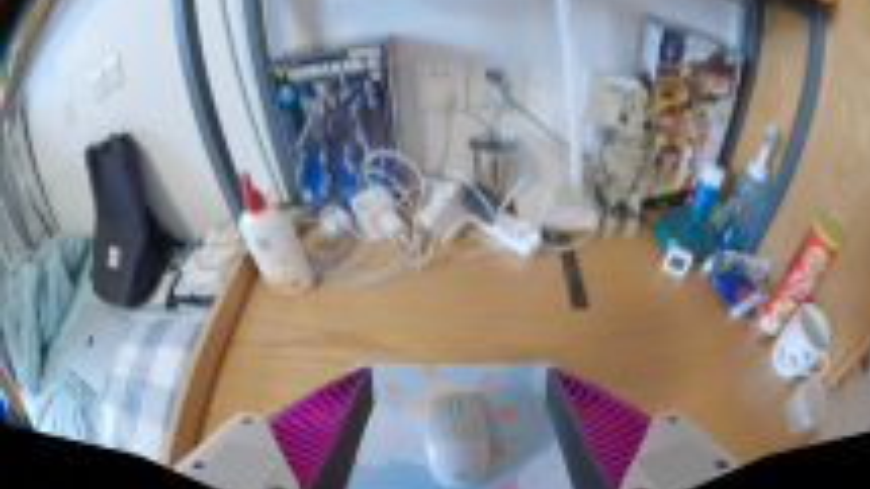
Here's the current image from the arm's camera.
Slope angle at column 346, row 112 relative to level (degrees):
90°
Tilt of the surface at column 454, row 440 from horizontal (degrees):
2°
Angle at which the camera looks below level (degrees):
43°
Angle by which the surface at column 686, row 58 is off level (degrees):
90°
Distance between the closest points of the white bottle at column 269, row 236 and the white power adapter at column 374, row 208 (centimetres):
11.3 cm
